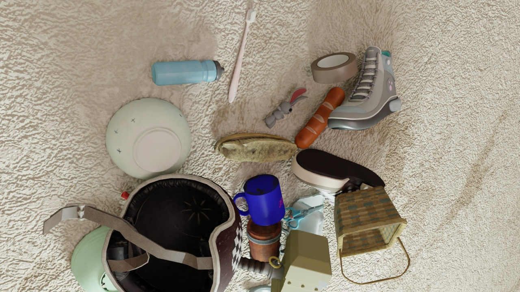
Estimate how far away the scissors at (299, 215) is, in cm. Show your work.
Edge pixels: (291, 228), (322, 204)
Real span across the view ≈ 9.1 cm
Apparent span = √((322 − 291)² + (228 − 204)²) = 39 px
Focal length ≈ 370 px
Distance = focal length × real span / apparent span = 370 × 9.1 / 39 = 86.3 cm
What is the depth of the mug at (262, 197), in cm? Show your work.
Edge pixels: (233, 199), (283, 199)
Real span across the view ≈ 11.1 cm
Apparent span = 283 − 233 = 50 px
Distance = focal length × real span / apparent span = 370 × 11.1 / 50 = 82.1 cm
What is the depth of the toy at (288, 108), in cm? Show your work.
Edge pixels: (265, 125), (306, 89)
Real span across the view ≈ 11.6 cm
Apparent span = √((306 − 265)² + (125 − 89)²) = 55 px
Distance = focal length × real span / apparent span = 370 × 11.6 / 55 = 78.0 cm
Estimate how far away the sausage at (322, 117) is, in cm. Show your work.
Edge pixels: (342, 89), (298, 147)
Real span across the view ≈ 16.6 cm
Apparent span = √((342 − 298)² + (147 − 89)²) = 73 px
Distance = focal length × real span / apparent span = 370 × 16.6 / 73 = 84.1 cm
